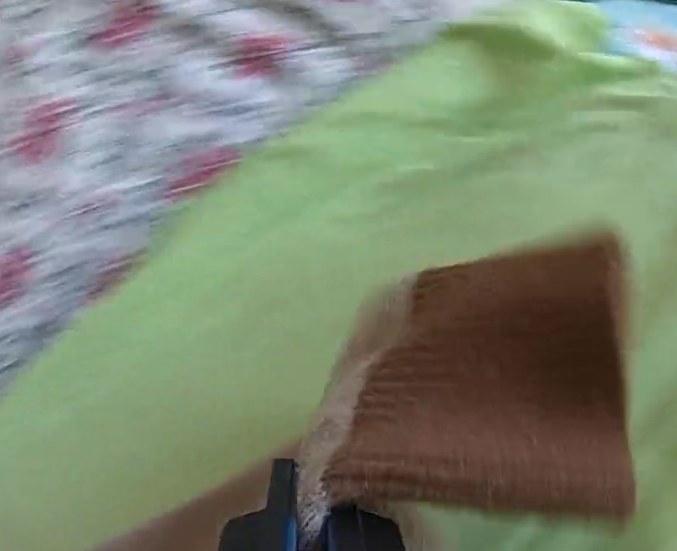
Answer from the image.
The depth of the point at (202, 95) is 414 mm.
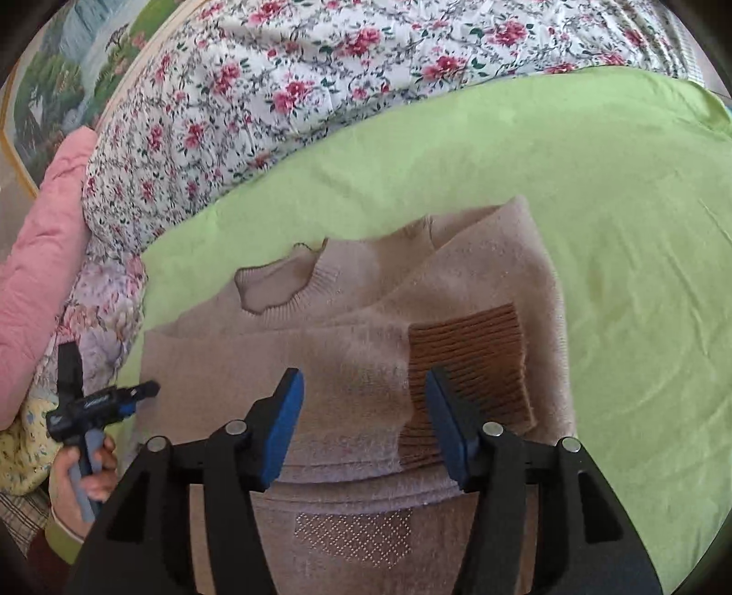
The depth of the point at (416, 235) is 223 mm.
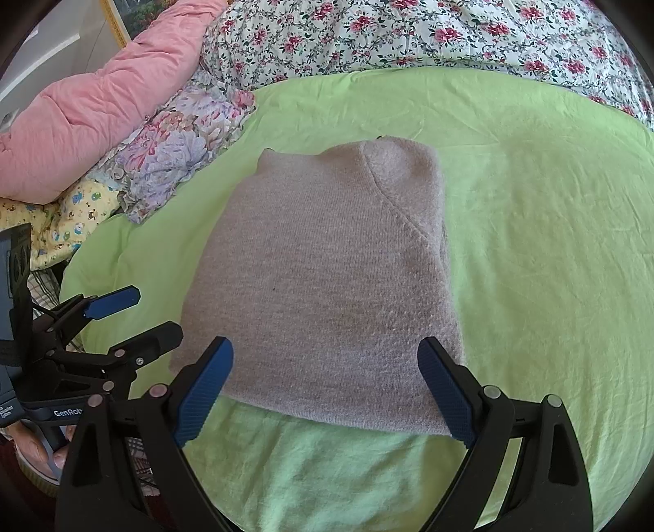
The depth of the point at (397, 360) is 139 mm.
